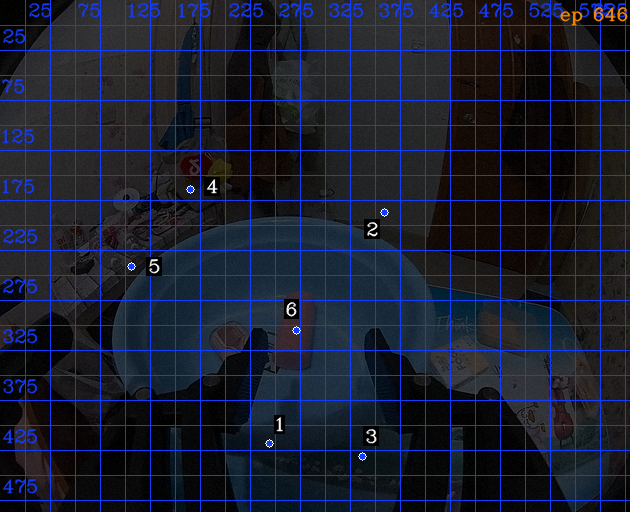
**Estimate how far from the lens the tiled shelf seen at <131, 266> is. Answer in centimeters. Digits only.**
62.0

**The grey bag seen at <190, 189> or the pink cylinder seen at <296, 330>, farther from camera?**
grey bag

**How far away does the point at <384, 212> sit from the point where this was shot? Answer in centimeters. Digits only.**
149.8

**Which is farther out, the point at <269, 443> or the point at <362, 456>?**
point at <362, 456>

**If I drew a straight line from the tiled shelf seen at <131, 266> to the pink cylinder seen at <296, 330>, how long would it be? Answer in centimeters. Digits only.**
70.8

